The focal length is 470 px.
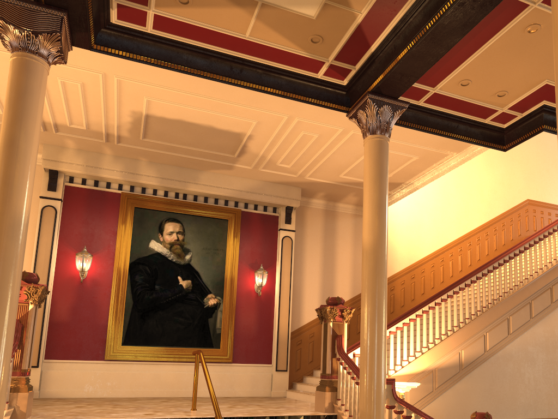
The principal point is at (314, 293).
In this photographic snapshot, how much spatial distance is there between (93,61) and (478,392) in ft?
26.2

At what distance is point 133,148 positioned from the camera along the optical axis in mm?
9174

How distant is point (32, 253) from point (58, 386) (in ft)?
8.74

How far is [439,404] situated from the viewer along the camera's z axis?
8.03 m

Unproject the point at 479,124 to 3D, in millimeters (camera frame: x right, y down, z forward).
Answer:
(2615, -2763, 7715)

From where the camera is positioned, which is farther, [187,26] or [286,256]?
[286,256]

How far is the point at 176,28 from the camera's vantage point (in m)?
5.71

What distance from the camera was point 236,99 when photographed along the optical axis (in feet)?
24.3

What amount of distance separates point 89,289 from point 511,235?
11502mm

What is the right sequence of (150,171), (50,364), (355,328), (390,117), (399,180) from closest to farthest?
(390,117) < (50,364) < (150,171) < (399,180) < (355,328)

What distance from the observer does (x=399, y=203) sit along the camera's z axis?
12.8 metres

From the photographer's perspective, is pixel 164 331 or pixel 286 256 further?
pixel 286 256

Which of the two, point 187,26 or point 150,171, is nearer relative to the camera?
point 187,26

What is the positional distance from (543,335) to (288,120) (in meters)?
6.27

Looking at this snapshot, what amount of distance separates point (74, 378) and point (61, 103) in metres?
4.92

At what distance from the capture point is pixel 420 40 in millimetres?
5384

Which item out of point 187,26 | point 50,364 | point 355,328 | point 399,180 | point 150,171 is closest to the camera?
point 187,26

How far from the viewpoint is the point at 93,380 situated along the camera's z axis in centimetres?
921

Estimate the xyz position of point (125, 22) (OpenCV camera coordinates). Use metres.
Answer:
(-2.31, -3.21, 5.61)

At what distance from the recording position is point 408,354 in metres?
8.98

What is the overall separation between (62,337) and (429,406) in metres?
6.97

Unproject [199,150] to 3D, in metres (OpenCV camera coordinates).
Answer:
(-2.32, -2.79, 9.23)

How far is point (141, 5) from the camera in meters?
5.34
